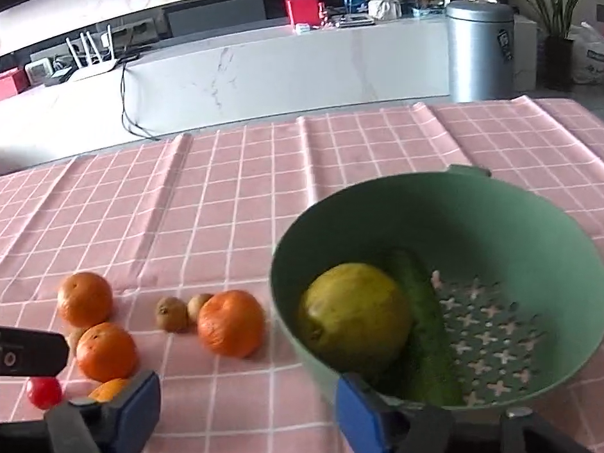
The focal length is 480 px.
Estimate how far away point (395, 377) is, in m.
0.252
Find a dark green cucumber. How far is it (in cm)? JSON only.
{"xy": [425, 372], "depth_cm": 24.2}
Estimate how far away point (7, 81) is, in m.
1.767
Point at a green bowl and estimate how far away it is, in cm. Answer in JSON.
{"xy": [472, 227], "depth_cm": 31.2}
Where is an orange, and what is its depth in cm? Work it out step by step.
Pixel: (229, 326)
Endpoints: (197, 324), (264, 324)
Size in the image = 264 - 197 = 67 px
True size: about 4.3 cm
Distance from the camera = focal length * true size / size in the image = 480 * 4.3 / 67 = 30.8 cm
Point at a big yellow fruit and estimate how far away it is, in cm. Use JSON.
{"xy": [354, 320], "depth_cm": 22.9}
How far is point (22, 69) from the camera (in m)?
1.831
